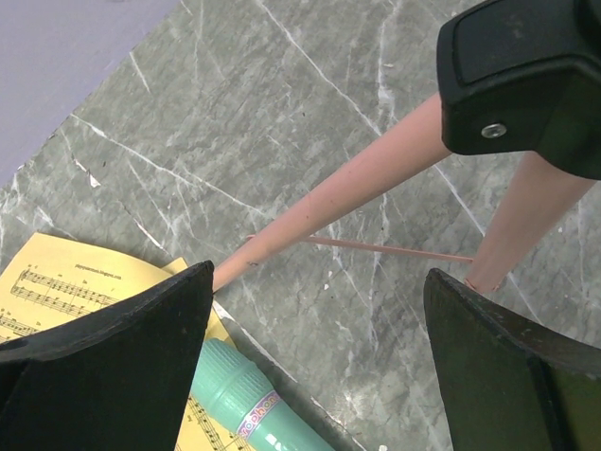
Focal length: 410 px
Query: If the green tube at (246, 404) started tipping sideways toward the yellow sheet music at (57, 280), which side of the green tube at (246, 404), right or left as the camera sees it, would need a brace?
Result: left
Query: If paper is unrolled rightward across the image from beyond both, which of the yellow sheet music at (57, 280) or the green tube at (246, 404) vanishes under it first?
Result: the yellow sheet music
